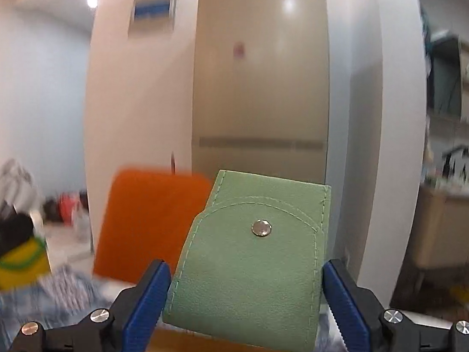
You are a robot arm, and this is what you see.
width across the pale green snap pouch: 6.6 cm
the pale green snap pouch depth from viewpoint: 11.5 cm
